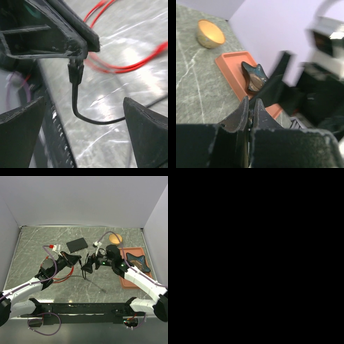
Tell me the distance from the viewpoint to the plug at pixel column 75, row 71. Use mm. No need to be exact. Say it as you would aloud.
one hundred thirty millimetres
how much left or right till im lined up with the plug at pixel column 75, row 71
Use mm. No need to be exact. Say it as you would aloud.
left by seven millimetres
